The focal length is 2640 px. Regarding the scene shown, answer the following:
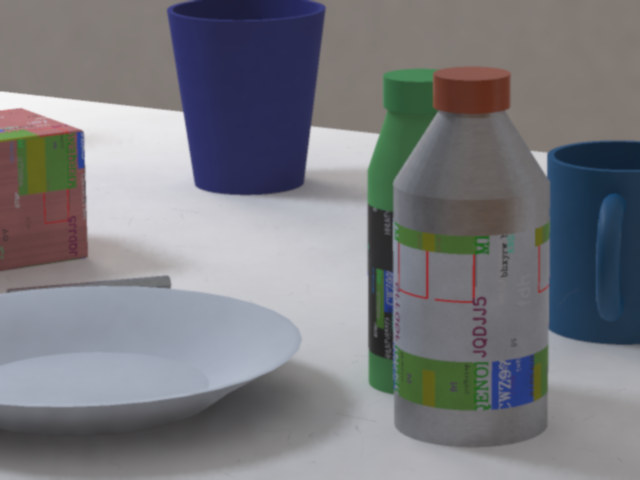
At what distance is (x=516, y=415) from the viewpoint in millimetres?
1029

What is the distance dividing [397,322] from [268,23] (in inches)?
16.42

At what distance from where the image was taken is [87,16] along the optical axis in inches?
157.43

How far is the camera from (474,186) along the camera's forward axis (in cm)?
100.5

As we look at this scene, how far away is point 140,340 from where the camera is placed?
115.0 cm

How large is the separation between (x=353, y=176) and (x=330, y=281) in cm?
23.3

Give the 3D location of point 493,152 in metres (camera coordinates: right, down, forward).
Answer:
(0.066, -0.033, 1.010)

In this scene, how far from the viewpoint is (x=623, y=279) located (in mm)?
1156

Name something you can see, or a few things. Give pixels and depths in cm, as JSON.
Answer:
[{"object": "mug", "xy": [595, 241], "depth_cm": 115.5}, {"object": "bottle", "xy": [471, 272], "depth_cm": 101.0}]

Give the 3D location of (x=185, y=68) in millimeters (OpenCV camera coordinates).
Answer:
(-74, -94, 1448)

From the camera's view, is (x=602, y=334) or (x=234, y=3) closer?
(x=602, y=334)

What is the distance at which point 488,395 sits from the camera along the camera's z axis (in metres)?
1.022

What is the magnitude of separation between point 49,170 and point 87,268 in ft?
0.170

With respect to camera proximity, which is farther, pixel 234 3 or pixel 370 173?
pixel 234 3

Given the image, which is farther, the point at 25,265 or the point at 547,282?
the point at 25,265

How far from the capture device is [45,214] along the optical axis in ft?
4.284

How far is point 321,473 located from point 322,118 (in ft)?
10.306

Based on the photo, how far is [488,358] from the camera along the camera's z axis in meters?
1.018
